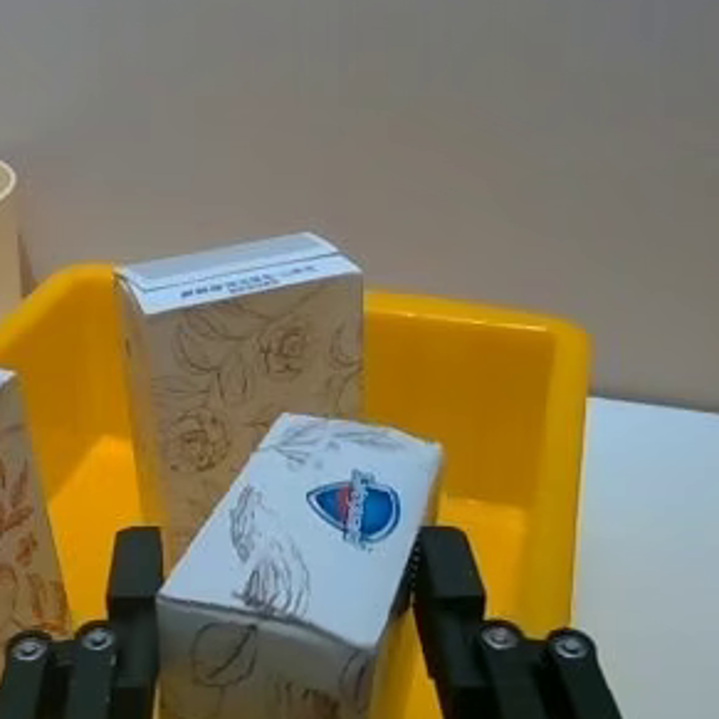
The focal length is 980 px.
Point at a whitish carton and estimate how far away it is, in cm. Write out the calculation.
Position in the image: (282, 601)
Edge pixels: (173, 574), (392, 635)
Size in pixels = sqrt((392 - 173)**2 + (635 - 574)**2) = 227 px
True size ~ 3.5 cm
Distance from the camera = focal length * true size / size in pixels = 980 * 3.5 / 227 = 15.1 cm
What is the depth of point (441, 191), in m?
0.377
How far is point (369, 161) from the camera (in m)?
0.380
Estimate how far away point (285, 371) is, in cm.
26.1
